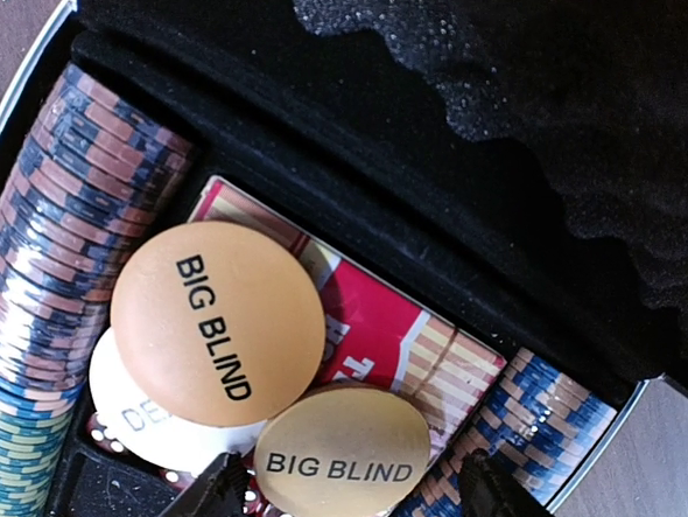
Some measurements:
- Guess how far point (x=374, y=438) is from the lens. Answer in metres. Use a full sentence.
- Looking through the camera, point (x=374, y=438) is about 0.093m away.
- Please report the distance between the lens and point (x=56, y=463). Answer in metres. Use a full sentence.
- Seen from the camera, point (x=56, y=463) lies at a depth of 0.089m.
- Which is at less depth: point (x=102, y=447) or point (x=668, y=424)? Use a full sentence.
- Of point (x=102, y=447) and point (x=668, y=424), nearest the camera position is point (x=102, y=447).
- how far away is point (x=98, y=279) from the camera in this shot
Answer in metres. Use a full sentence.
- Along the camera's viewing axis, point (x=98, y=279) is 0.073m out.
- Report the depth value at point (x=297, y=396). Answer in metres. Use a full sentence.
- Point (x=297, y=396) sits 0.086m from the camera.
